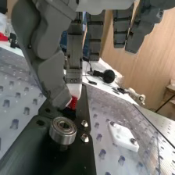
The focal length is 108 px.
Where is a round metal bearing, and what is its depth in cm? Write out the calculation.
Location: (63, 130)
Opposite edges: (50, 127), (76, 134)
Apparent size = √((76 - 50)² + (134 - 127)²) = 27 px
True size ≈ 2.2 cm
Depth = focal length · true size / apparent size = 108 · 2.2 / 27 = 8.8 cm
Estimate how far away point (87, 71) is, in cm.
107.3
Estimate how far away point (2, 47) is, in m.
0.63
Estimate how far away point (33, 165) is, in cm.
7.3
